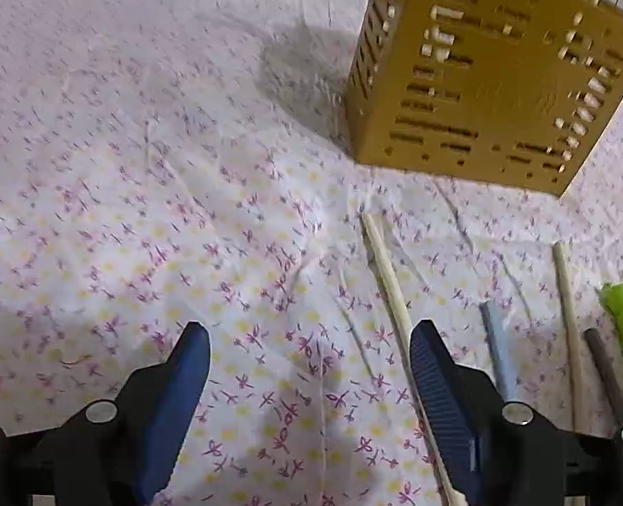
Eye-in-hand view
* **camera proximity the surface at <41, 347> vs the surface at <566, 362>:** surface at <41, 347>
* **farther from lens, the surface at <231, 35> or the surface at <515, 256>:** surface at <231, 35>
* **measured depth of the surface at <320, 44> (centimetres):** 31.2
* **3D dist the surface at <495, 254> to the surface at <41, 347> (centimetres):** 21.6
